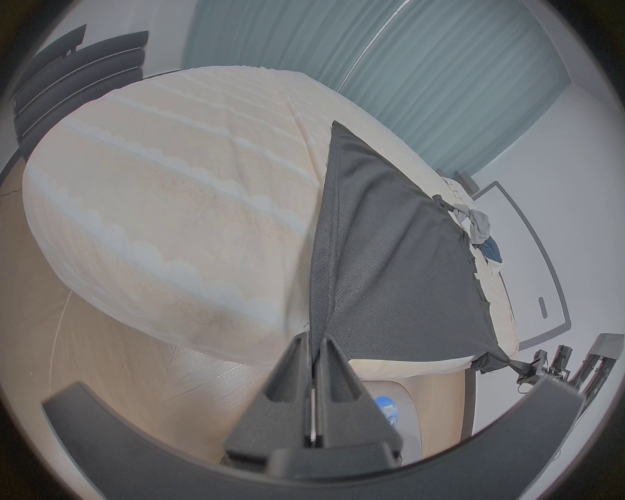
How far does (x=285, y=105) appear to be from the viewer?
0.972 feet

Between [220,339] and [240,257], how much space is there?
0.060 metres

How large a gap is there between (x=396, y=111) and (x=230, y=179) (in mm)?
1703

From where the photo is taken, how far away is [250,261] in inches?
4.38

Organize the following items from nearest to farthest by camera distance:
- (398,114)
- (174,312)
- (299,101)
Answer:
(174,312)
(299,101)
(398,114)

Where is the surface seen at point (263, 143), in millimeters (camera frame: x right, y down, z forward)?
(-59, -130, 183)

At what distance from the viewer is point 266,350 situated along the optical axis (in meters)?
0.113

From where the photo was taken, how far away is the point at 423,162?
105.0 centimetres

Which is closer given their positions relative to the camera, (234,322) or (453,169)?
(234,322)

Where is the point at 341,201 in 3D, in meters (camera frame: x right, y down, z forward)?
(0.033, -0.054, 0.182)

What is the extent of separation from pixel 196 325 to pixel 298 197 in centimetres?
13.9

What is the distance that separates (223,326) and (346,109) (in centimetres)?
82.7

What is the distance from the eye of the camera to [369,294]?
14.7cm

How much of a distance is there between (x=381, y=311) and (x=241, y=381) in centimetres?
46.4

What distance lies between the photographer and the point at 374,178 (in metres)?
0.250

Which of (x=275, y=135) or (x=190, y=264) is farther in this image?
(x=275, y=135)

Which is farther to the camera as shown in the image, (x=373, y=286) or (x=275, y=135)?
(x=275, y=135)

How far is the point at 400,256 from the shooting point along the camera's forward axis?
0.192 meters

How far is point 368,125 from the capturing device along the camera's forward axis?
2.009 ft

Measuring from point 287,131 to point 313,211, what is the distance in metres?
0.164

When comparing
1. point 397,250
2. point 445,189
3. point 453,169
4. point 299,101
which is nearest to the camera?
point 397,250

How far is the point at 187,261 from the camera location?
3.63 inches

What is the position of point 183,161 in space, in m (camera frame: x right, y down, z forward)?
(-0.113, -0.078, 0.116)
